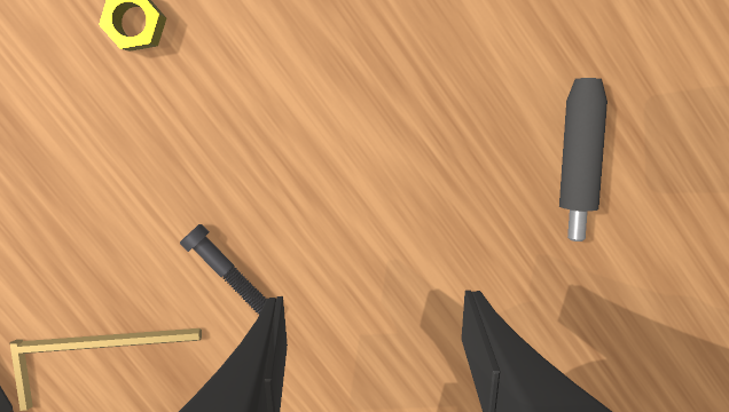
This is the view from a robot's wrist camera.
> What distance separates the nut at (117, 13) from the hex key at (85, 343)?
10.9 cm
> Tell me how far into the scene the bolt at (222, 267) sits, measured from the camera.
18.7 cm
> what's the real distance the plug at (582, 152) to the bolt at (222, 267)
12.0 cm
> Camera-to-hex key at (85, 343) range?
19.3 cm
